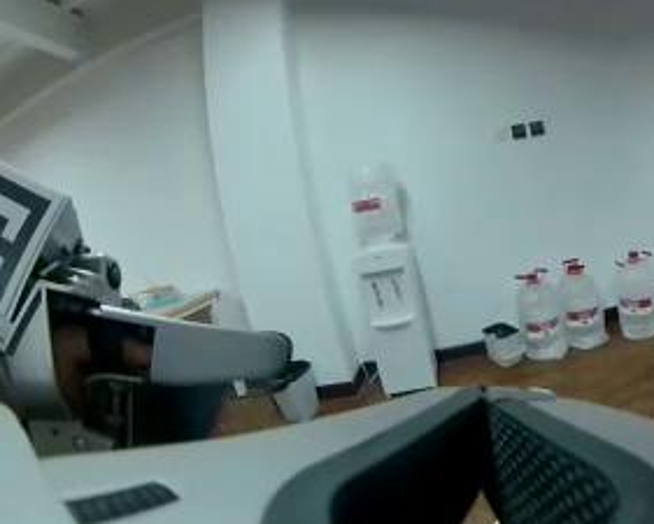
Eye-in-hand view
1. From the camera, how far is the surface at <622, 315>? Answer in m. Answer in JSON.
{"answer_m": 1.55}
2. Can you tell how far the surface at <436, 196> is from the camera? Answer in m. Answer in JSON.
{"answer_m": 2.00}
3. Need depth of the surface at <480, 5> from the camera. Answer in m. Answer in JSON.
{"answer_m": 1.67}
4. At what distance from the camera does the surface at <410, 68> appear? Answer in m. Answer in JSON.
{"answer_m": 1.90}
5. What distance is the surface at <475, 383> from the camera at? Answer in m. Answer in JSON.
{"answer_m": 1.80}
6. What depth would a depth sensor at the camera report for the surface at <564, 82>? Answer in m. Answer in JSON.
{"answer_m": 1.60}
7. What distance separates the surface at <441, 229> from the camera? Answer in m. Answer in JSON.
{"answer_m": 2.03}
